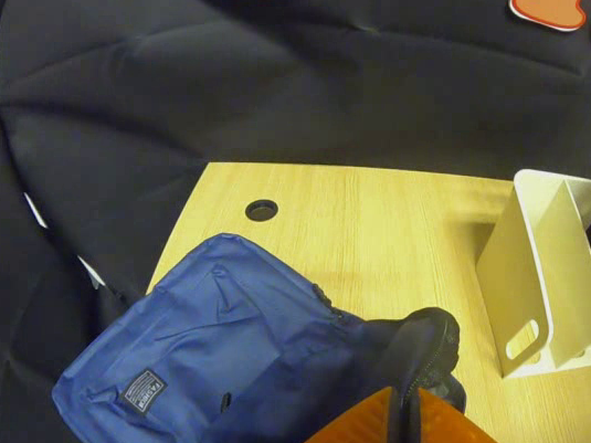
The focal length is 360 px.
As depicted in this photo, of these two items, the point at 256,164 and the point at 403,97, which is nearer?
the point at 403,97

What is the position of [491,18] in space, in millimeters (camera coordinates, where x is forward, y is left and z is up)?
(351, -232, 325)

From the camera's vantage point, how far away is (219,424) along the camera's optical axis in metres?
0.272

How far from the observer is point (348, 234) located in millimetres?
567

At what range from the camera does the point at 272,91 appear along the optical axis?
53.8 cm

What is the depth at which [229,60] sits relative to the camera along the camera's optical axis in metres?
0.486

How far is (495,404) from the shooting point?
326 mm

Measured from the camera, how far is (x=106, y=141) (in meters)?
0.586

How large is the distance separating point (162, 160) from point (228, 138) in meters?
0.144

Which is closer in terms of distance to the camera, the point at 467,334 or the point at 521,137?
the point at 467,334

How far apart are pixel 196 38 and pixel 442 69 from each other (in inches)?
14.55

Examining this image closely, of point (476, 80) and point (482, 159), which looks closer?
point (476, 80)

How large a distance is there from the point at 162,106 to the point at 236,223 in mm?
270

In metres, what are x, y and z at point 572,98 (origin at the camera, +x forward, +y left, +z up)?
(0.426, -0.439, 0.255)

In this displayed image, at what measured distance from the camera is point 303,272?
0.518 m

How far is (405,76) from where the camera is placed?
0.477m

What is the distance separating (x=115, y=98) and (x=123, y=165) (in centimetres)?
16.2
